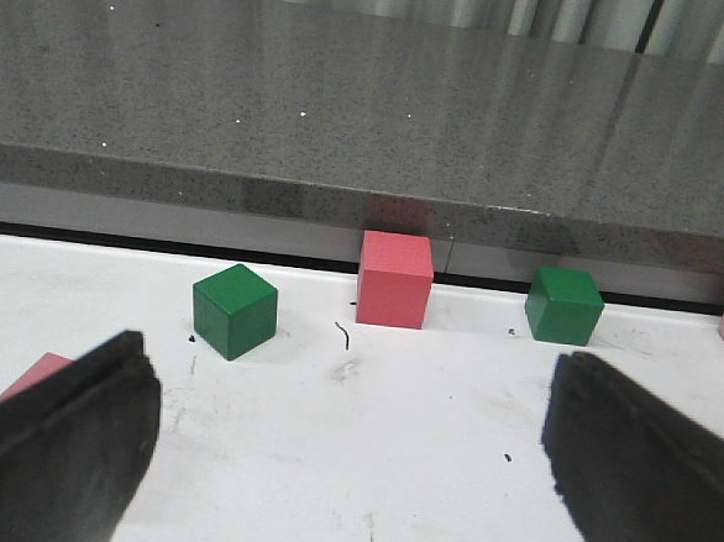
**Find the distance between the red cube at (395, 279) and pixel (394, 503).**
approximately 177 millimeters

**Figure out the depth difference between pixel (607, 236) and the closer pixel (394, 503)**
approximately 154 millimeters

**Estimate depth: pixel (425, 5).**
approximately 1083 millimeters

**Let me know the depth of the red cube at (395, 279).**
approximately 505 millimeters

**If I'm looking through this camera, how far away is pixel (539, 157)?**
approximately 642 millimeters

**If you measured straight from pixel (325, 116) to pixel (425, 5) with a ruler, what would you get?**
approximately 552 millimeters

